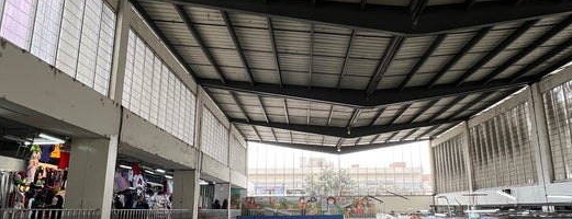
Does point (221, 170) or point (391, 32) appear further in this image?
point (221, 170)

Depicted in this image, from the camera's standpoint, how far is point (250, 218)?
55.5 feet

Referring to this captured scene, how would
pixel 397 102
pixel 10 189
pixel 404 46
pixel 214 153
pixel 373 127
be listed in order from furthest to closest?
pixel 373 127 → pixel 214 153 → pixel 397 102 → pixel 404 46 → pixel 10 189

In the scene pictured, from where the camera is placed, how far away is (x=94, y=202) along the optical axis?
911 centimetres

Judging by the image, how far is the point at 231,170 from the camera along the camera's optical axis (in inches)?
1016

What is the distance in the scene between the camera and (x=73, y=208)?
8.93m

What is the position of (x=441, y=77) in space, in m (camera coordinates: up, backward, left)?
(1.29, -16.73, -6.20)

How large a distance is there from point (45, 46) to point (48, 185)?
6.00 meters

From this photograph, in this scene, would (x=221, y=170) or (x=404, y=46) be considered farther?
(x=221, y=170)

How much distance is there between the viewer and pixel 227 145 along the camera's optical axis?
25.3 m

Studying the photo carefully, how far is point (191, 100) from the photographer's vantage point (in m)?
17.2

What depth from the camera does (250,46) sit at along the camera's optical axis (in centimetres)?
1395

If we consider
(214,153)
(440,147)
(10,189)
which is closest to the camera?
(10,189)

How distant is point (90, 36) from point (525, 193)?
19.3m

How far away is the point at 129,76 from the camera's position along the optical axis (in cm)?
1105

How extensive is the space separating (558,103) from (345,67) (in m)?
9.37

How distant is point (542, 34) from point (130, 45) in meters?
12.3

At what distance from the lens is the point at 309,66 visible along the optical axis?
608 inches

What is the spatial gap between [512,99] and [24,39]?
20.7 meters

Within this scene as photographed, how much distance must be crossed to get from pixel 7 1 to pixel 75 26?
5.99ft

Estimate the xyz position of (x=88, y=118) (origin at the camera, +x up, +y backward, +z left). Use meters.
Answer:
(-0.19, -8.61, 3.90)

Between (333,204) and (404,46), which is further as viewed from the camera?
(333,204)

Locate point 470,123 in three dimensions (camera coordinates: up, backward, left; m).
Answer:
(-0.86, -26.45, -11.64)
